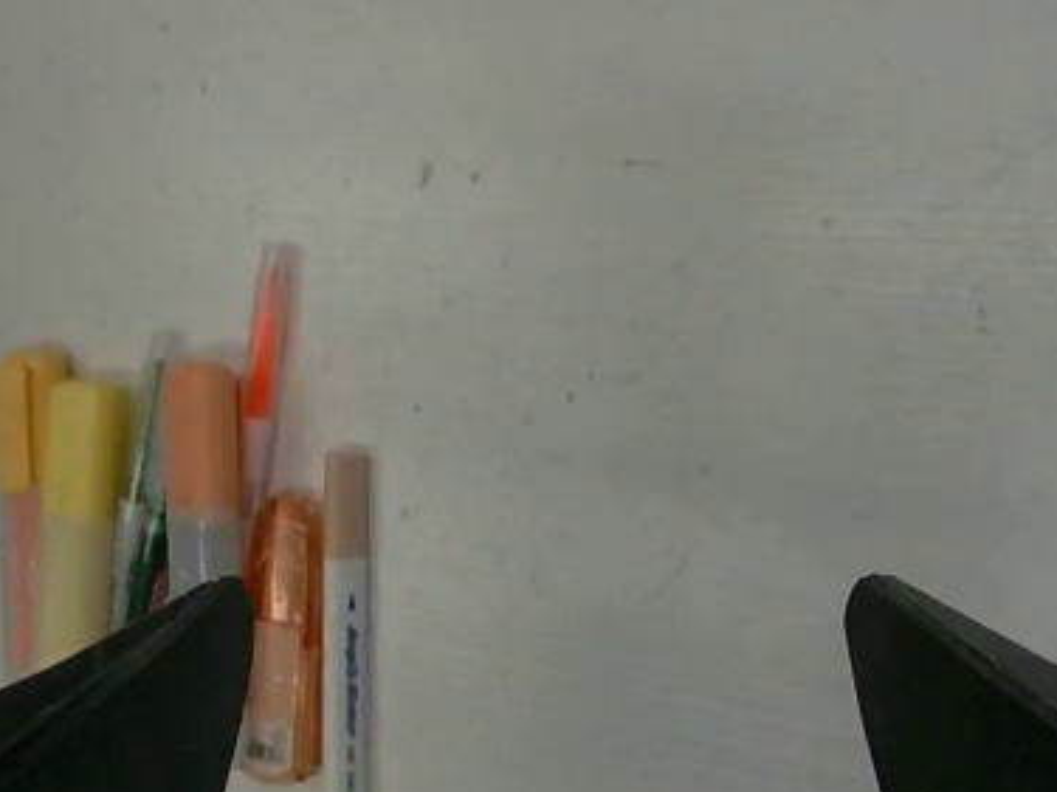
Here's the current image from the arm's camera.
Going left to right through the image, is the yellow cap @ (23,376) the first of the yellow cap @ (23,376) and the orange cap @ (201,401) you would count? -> Yes.
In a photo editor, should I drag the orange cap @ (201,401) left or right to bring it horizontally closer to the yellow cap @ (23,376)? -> Left.
